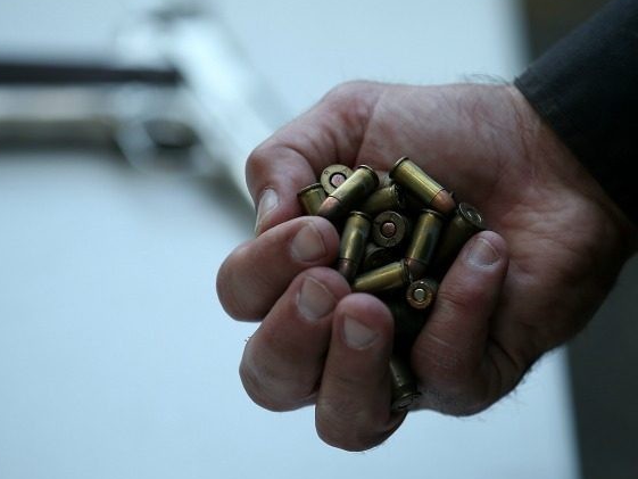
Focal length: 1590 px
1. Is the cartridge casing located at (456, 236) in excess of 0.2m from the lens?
Yes
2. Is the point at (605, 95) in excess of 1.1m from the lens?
No
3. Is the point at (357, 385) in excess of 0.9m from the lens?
No
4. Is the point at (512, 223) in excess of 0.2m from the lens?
Yes
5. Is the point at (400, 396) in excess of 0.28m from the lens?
Yes
